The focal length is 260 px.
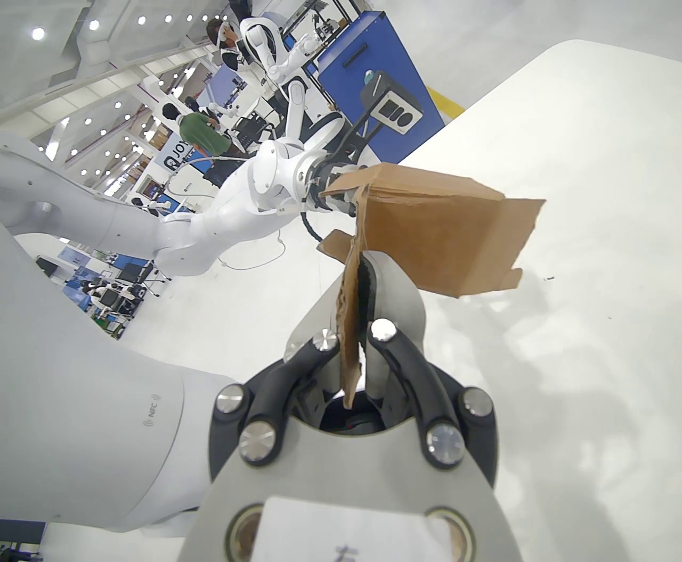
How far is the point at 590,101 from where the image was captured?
16.33 inches

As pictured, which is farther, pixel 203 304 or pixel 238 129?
pixel 238 129

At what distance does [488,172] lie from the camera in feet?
1.569

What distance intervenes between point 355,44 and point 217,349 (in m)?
2.367

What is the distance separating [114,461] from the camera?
247 mm

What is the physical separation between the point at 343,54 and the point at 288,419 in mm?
1486

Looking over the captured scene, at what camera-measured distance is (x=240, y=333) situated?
6.954 feet

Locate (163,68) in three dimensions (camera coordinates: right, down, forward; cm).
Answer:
(-387.9, -416.7, 493.2)

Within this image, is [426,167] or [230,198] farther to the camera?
[426,167]

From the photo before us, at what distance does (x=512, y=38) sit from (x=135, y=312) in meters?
6.261

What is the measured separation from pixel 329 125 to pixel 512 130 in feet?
6.442

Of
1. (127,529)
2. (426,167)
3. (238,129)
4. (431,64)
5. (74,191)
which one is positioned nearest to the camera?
(127,529)

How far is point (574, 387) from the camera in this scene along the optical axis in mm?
264

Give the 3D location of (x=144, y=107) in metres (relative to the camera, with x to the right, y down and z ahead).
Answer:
(-4.357, -3.425, 5.063)

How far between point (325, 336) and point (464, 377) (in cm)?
31.9

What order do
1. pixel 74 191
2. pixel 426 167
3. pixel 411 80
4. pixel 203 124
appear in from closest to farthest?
1. pixel 74 191
2. pixel 426 167
3. pixel 411 80
4. pixel 203 124

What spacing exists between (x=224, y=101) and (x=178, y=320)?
369.9 centimetres

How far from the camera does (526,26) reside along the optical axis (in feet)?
5.898

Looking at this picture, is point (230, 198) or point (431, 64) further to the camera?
point (431, 64)

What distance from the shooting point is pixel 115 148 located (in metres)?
5.051

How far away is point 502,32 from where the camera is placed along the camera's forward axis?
1.958 metres

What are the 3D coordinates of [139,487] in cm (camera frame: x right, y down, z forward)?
(-24.2, 25.0, 26.4)

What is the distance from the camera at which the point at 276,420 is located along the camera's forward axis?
63 millimetres
